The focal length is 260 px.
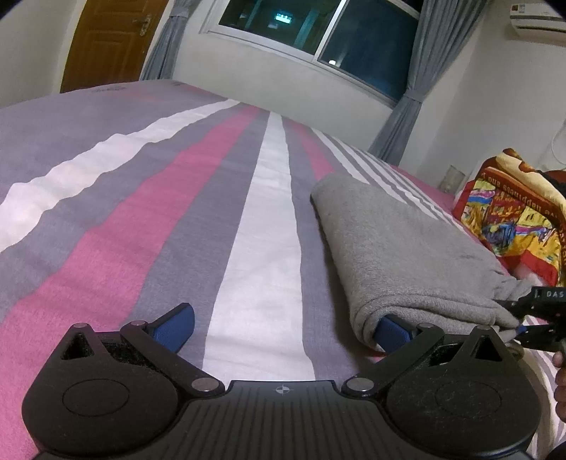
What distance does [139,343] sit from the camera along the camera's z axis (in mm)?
75

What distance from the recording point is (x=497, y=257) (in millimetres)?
705

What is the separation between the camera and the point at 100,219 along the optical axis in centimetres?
16.4

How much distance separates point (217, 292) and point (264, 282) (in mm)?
38

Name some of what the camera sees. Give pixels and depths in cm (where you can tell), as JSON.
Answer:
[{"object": "window", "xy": [318, 35]}, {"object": "striped bed sheet", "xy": [177, 212], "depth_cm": 21.0}]

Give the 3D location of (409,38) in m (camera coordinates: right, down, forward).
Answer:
(0.992, -1.692, 1.473)

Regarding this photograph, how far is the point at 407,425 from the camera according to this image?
0.141ft

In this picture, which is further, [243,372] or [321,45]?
[321,45]

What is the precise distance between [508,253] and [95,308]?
3.353 ft

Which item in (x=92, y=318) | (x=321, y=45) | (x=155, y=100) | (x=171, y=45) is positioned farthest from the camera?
(x=321, y=45)

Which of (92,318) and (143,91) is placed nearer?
(92,318)

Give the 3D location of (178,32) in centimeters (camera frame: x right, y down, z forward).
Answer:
(-72.8, -140.0, 118.3)

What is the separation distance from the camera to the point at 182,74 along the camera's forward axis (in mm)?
1462

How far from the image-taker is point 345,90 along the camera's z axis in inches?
67.04

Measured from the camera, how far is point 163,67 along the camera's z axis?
1.296 metres

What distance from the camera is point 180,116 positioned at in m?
0.497

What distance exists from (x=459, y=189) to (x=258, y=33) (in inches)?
71.78

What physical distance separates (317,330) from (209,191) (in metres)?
0.181
